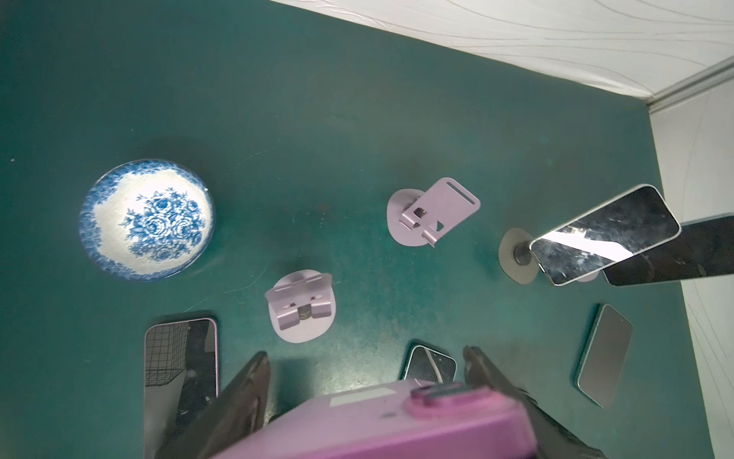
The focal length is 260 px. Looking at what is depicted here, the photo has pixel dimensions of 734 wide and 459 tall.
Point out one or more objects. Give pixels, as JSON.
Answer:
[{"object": "lilac stand", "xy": [301, 309]}, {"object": "purple phone", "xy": [398, 422]}]

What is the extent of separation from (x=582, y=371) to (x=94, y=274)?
68.7 cm

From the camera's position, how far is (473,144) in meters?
0.44

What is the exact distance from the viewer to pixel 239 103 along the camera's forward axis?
1.171 ft

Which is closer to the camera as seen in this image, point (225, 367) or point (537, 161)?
point (225, 367)

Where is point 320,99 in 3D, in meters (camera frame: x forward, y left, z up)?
(0.387, 0.064, 0.172)

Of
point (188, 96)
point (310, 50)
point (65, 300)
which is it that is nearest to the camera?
point (65, 300)

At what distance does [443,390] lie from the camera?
0.08 metres

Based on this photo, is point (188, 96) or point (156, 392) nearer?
point (156, 392)

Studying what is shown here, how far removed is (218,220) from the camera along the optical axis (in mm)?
326

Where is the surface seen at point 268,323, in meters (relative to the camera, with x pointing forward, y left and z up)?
(0.321, 0.118, -0.118)

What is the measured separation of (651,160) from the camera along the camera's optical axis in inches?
21.41

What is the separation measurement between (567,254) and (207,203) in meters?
0.46

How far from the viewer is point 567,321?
0.43 meters

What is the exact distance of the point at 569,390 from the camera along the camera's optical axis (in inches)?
16.01

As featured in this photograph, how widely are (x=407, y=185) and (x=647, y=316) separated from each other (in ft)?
1.67

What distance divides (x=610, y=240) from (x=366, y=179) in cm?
32.5

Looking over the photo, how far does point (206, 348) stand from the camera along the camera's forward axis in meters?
0.29
